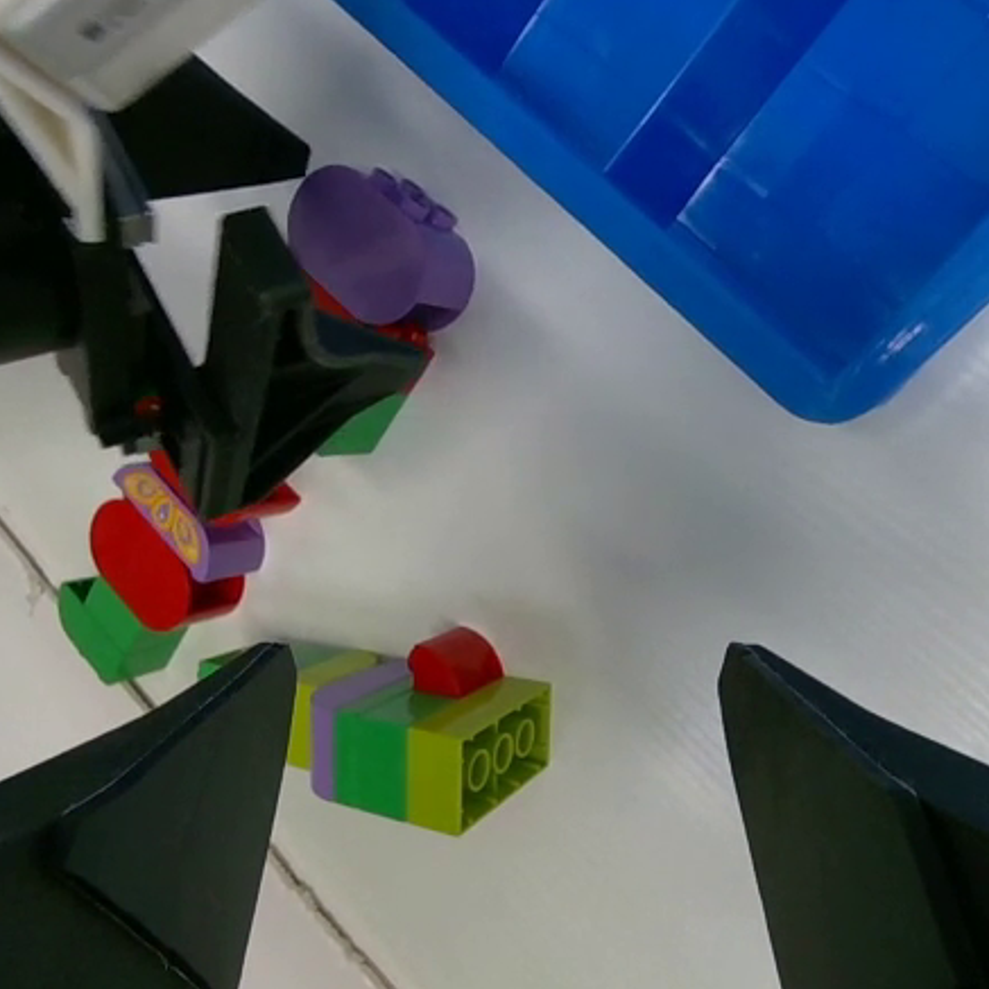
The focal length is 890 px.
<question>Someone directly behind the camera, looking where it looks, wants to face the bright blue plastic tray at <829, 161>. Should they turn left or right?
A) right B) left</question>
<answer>A</answer>
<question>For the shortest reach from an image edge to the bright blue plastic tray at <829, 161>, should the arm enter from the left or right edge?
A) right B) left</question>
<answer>A</answer>
